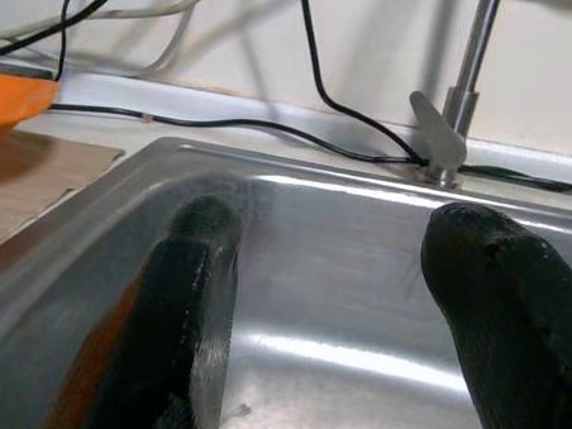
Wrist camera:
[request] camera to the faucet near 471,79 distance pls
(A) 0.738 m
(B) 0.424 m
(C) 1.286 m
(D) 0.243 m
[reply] (B) 0.424 m
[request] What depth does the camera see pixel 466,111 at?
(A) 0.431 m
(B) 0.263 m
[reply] (A) 0.431 m
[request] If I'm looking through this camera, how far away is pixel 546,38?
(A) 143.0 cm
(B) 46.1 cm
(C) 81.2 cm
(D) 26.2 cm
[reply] (B) 46.1 cm
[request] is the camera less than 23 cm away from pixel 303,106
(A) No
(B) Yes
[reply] (A) No
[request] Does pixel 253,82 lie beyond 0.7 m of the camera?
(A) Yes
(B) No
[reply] (B) No
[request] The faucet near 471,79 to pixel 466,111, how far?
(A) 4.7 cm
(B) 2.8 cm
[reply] (B) 2.8 cm
